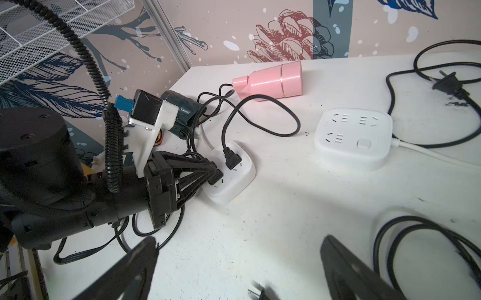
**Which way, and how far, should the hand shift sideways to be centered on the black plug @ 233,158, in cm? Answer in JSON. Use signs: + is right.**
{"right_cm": -1.3}

